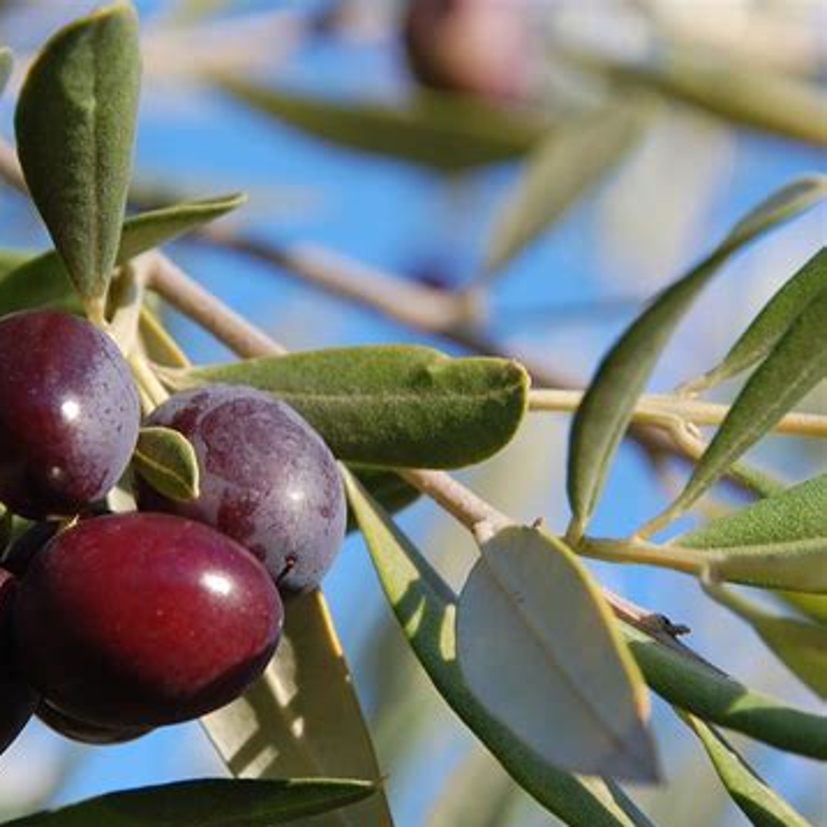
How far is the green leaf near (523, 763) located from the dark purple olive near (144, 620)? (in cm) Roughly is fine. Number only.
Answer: 4
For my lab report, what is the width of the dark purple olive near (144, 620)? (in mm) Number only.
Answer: 16
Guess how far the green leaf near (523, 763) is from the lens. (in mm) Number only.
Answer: 277
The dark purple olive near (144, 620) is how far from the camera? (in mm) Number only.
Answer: 257
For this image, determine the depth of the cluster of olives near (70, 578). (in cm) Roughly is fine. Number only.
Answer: 26
